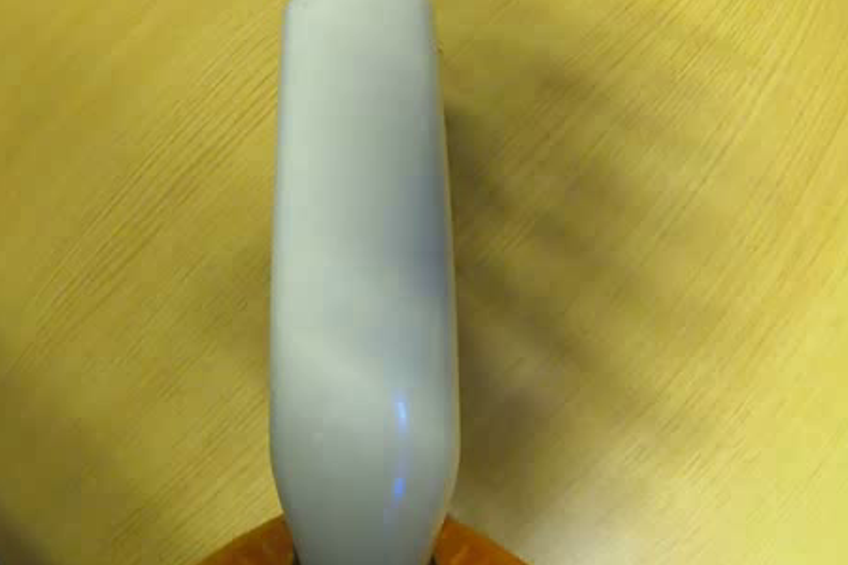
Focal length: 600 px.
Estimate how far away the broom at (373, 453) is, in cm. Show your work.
Real span ≈ 3.3 cm
Edges: (273, 456), (456, 452)
Span in the image = √((456 - 273)² + (456 - 452)²) = 183 px
Distance = focal length · real span / span in the image = 600 · 3.3 / 183 = 10.8 cm
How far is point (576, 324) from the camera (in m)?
0.243
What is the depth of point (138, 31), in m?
0.322
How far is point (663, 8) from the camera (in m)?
0.256
